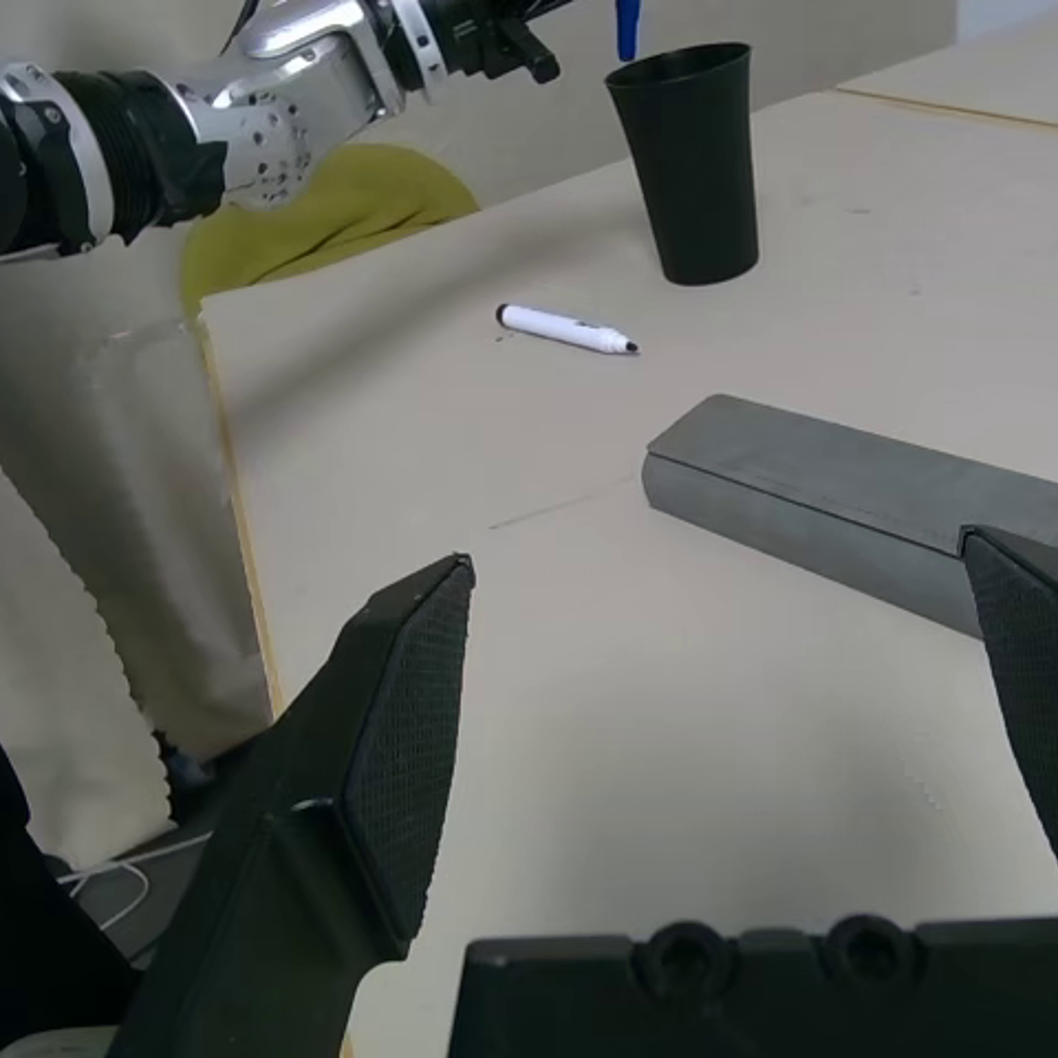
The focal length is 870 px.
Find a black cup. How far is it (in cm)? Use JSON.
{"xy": [684, 100], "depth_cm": 45.4}
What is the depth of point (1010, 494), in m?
0.277
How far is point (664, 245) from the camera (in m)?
0.527
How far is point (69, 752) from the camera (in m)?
1.128
